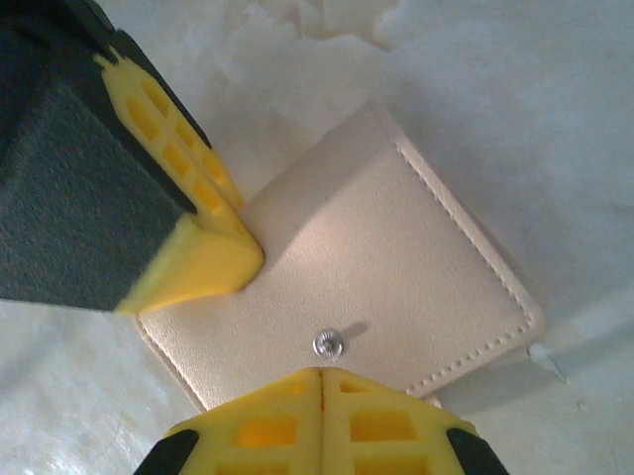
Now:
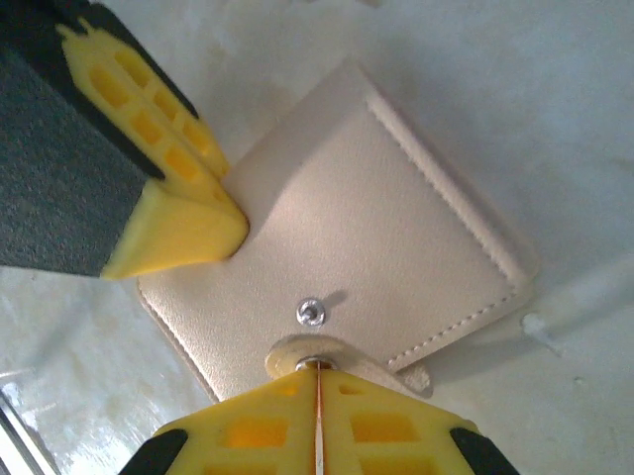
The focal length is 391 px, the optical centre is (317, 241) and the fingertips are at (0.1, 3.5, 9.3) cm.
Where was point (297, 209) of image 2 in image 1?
[318, 243]
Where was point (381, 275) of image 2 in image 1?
[403, 307]
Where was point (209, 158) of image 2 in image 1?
[224, 189]
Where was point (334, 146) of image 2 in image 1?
[361, 184]
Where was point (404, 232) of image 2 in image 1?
[427, 266]
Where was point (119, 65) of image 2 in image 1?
[146, 95]
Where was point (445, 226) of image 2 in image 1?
[466, 261]
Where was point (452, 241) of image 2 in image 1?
[472, 276]
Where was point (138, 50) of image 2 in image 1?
[156, 78]
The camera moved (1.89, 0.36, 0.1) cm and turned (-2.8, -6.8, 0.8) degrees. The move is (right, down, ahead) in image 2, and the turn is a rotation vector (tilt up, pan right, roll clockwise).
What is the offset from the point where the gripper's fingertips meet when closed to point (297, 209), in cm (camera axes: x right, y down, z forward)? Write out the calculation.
Same point in image 1: (318, 243)
Lens distortion: small
Corrected for the turn = (318, 243) rotated by (2.8, 6.8, -0.8) degrees = (365, 223)
Shift in x = 365 - 297 = 68 px
Pixels from centre = 365 - 317 = 48 px
Depth = (focal length * move right - pixels from centre * move ahead) / shift = (391 * 1.89 - 48 * 0.1) / 68 = (738.99 - 4.8) / 68 = 734.19 / 68 = 10.8 cm
Right of the camera = (x - centre x) * depth / focal length = (297 - 317) * 10.8 / 391 = -0.6 cm
Down from the camera = (y - centre y) * depth / focal length = (209 - 241) * 10.8 / 391 = -0.9 cm
From the fingertips = (right, down, depth) - fingertips = (-0.6, -0.9, 10.8) - (0.1, 3.5, 9.3) = (-0.7, -4.4, 1.5) cm
Between the fingers? no
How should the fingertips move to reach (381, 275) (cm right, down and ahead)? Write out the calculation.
Same point in image 1: (403, 307)
Lens distortion: small
Corrected for the turn = (403, 307) rotated by (2.8, 6.8, -0.8) degrees = (453, 288)
Shift in x = 453 - 381 = 72 px
Pixels from centre = 453 - 317 = 136 px
Depth = (focal length * move right - pixels from centre * move ahead) / shift = (391 * 1.89 - 136 * 0.1) / 72 = (738.99 - 13.6) / 72 = 725.39 / 72 = 10.1 cm
Right of the camera = (x - centre x) * depth / focal length = (381 - 317) * 10.1 / 391 = 1.7 cm
Down from the camera = (y - centre y) * depth / focal length = (275 - 241) * 10.1 / 391 = 0.9 cm
From the fingertips = (right, down, depth) - fingertips = (1.7, 0.9, 10.1) - (0.1, 3.5, 9.3) = (1.6, -2.6, 0.8) cm
Between the fingers? no
